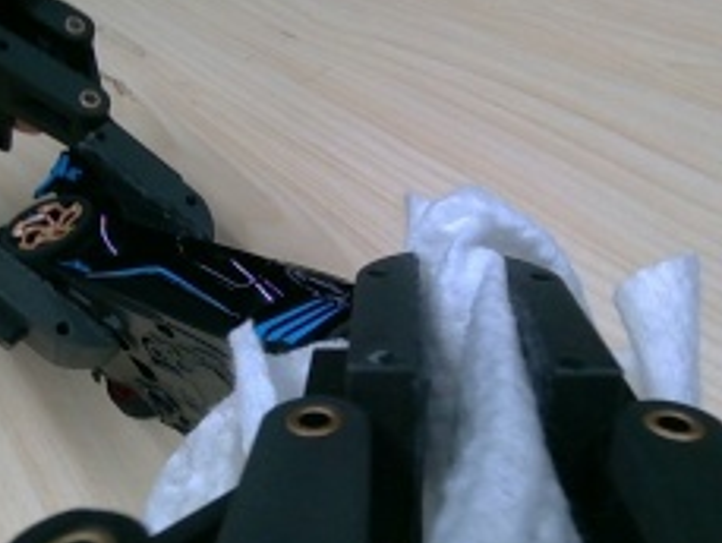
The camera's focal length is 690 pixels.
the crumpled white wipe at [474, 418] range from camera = 8.0 cm
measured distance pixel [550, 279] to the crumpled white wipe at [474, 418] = 2.9 cm
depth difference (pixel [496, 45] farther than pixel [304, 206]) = 5.3 cm
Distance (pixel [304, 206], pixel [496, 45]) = 12.4 cm
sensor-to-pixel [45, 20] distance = 17.9 cm
